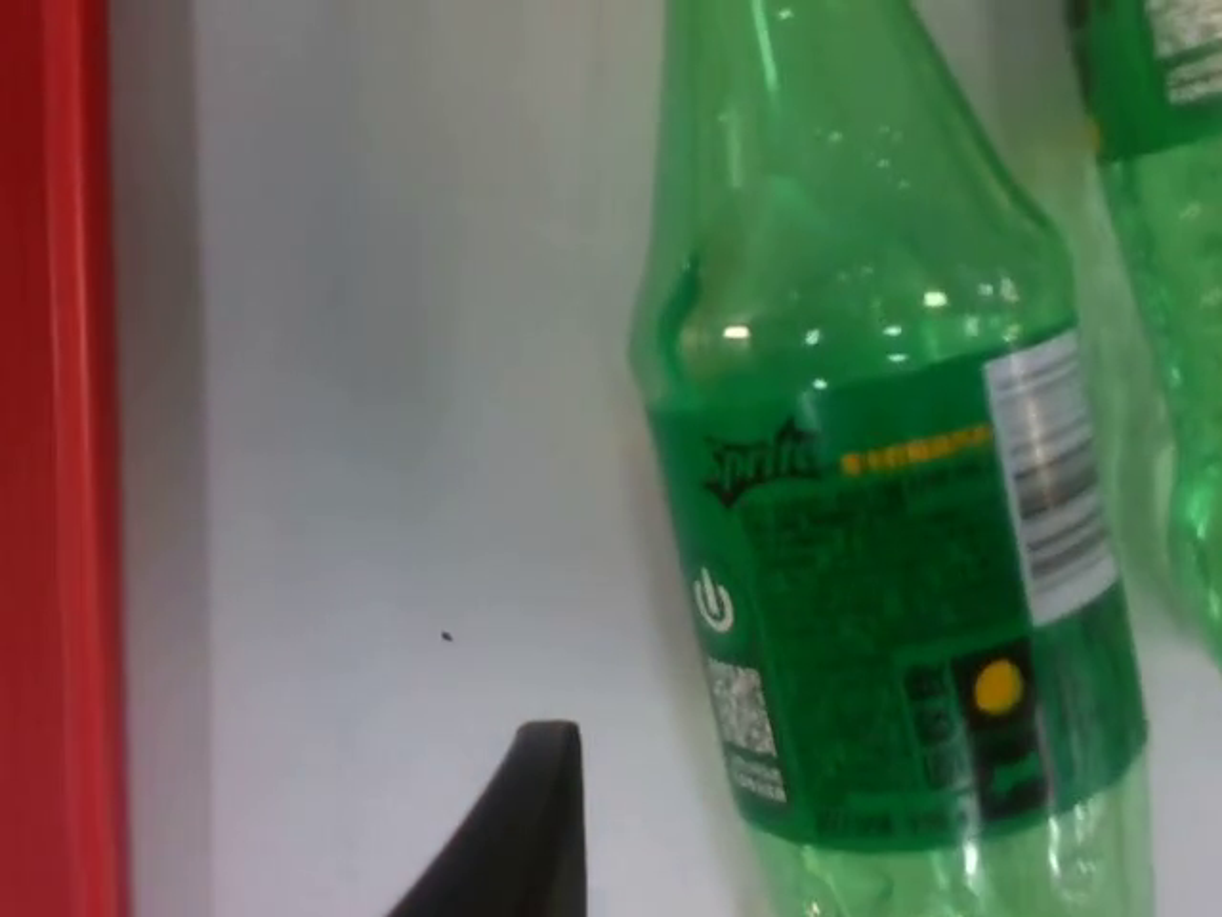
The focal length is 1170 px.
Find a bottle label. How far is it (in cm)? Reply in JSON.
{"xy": [905, 597], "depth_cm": 13.7}
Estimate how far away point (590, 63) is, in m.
0.181
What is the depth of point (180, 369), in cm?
17.4
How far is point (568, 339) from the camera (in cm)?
18.5
